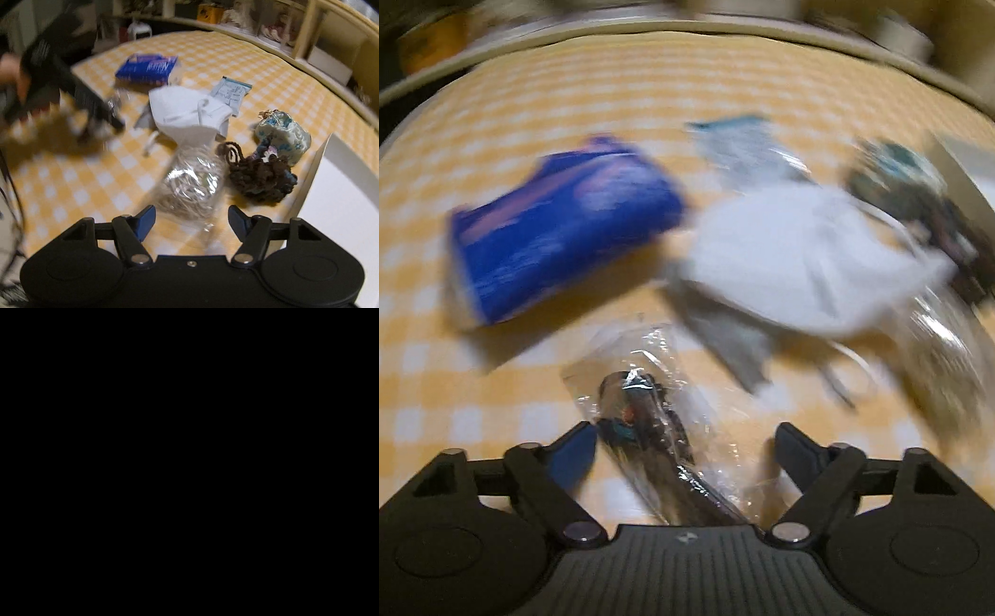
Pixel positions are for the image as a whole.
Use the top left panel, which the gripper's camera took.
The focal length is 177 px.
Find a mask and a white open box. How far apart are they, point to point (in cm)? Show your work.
Mask: at (186, 111), depth ≈ 26.0 cm
White open box: at (336, 189), depth ≈ 22.4 cm
Gap across the image ≈ 28.1 cm
Depth gap = 26.0 - 22.4 = 3.6 cm
Distance = sqrt(gap across the image^2 + depth gap^2) = sqrt(28.1^2 + 3.6^2) = 28.3 cm
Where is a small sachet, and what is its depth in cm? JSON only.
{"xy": [232, 92], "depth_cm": 31.8}
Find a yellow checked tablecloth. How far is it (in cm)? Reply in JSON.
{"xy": [70, 180], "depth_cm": 20.4}
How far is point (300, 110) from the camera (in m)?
0.325
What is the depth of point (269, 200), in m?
0.218
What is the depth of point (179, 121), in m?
0.243
